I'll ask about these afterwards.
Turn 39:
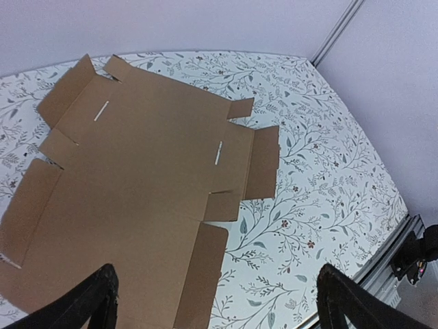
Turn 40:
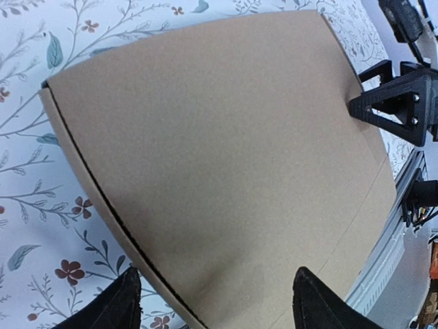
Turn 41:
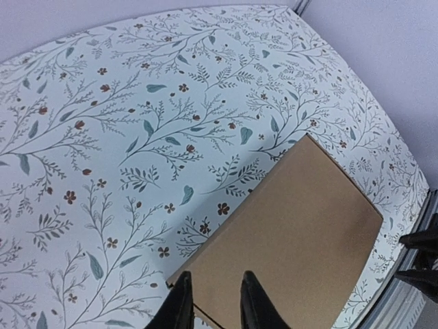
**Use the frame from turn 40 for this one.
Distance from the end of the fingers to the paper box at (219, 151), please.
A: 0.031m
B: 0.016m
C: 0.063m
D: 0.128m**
C

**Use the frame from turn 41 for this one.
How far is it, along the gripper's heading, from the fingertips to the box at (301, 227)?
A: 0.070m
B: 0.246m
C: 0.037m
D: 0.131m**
D

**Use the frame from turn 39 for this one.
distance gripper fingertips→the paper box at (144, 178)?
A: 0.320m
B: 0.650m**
A

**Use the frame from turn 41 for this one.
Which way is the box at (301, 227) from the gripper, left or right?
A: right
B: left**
A

